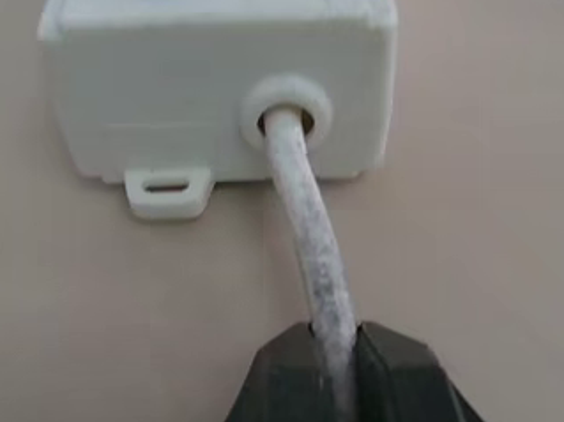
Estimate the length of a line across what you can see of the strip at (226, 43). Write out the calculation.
True span ≈ 5.8 cm
Edges: (43, 43), (395, 43)
Span in pixels = 395 - 43 = 352 px
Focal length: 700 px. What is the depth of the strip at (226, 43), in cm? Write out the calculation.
Depth = focal length × true span / span in pixels = 700 × 5.8 / 352 = 11.5 cm
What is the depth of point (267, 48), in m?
0.113
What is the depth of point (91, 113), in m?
0.123
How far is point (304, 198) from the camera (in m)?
0.101
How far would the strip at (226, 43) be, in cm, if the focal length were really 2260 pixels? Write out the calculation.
Depth = focal length × true span / span in pixels = 2260 × 5.8 / 352 = 37.2 cm
